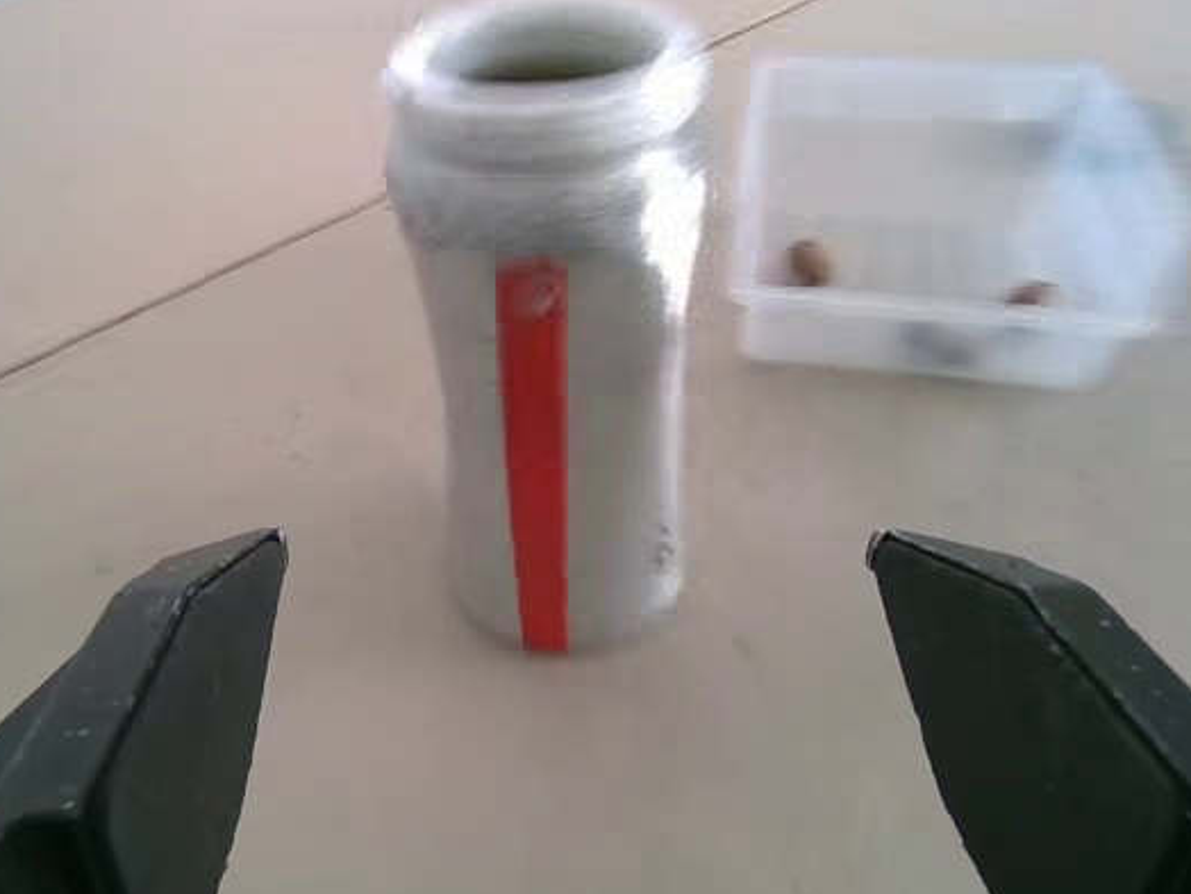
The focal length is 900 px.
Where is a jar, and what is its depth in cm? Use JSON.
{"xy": [548, 185], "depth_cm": 12.9}
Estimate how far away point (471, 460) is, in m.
0.174
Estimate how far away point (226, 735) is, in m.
0.082
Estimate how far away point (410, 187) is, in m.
0.137
